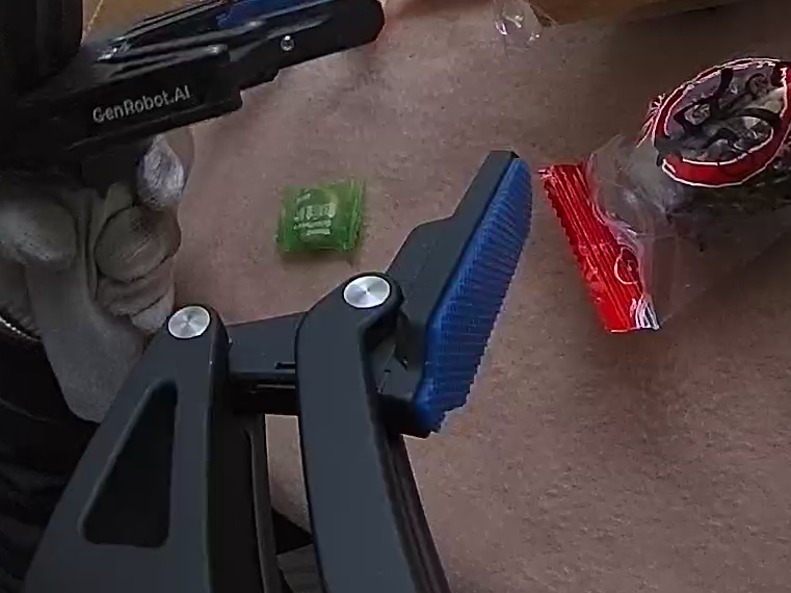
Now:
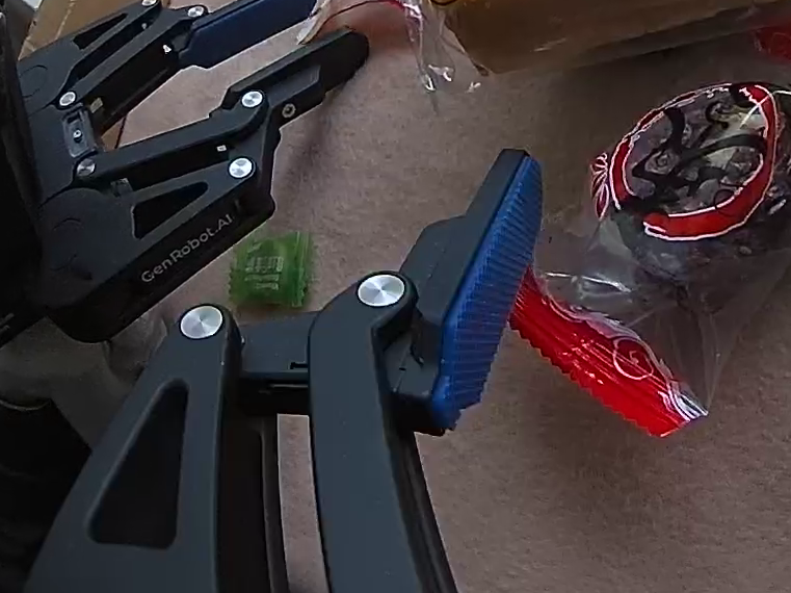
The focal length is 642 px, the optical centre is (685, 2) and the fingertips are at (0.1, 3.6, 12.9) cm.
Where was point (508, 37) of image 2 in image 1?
out of view
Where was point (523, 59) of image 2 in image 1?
[582, 14]
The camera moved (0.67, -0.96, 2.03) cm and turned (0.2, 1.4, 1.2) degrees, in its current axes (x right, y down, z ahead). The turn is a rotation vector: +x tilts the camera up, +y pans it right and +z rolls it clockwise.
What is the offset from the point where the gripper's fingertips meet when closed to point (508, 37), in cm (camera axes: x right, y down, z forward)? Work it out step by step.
Same point in image 1: out of view, so can't triangulate
Depth ≈ 12.2 cm
Right of the camera = (x − centre x) × depth / focal length = (508 − 685) × 12.2 / 642 = -3.4 cm
Down from the camera = (y − centre y) × depth / focal length = (37 − 2) × 12.2 / 642 = 0.7 cm
Offset = (right, down, depth) − fingertips = (-3.4, 0.7, 12.2) − (0.1, 3.6, 12.9) = (-3.5, -2.9, -0.7) cm
Would the fingertips close on that exact spot? no
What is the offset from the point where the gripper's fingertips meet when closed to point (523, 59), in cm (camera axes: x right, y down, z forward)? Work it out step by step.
Same point in image 1: (582, 14)
Lens distortion: too large to triangulate
Depth ≈ 12.7 cm
Right of the camera = (x − centre x) × depth / focal length = (523 − 685) × 12.7 / 642 = -3.2 cm
Down from the camera = (y − centre y) × depth / focal length = (59 − 2) × 12.7 / 642 = 1.1 cm
Offset = (right, down, depth) − fingertips = (-3.2, 1.1, 12.7) − (0.1, 3.6, 12.9) = (-3.3, -2.5, -0.2) cm
Would the fingertips close on that exact spot? no
